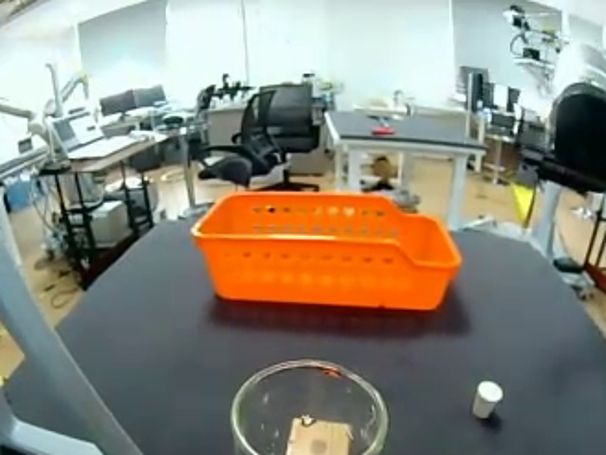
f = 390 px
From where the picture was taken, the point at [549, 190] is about 2.03 m away.
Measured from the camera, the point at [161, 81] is 5.17 m away.
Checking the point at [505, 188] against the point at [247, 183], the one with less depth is the point at [247, 183].
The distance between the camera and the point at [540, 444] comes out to 0.24 m.
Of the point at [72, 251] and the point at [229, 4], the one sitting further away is the point at [229, 4].
